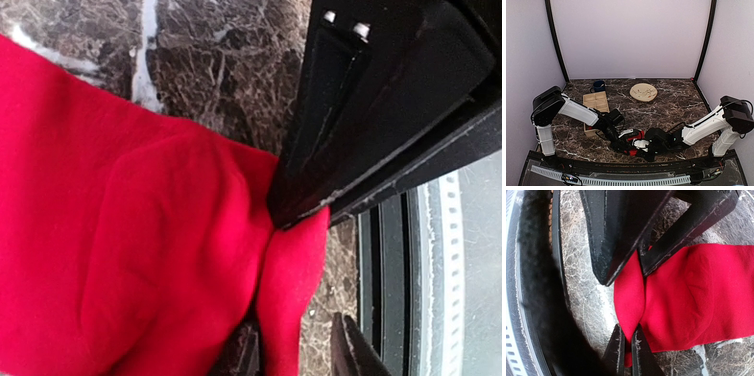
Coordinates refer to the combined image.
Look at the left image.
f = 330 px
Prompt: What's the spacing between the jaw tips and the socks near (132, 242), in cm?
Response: 5.4 centimetres

